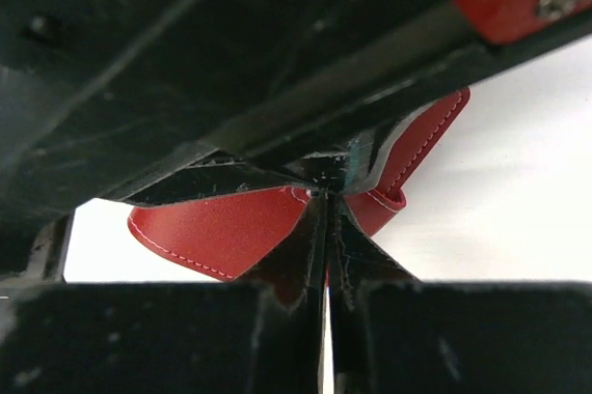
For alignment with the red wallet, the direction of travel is left.
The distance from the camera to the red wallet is 16 cm.
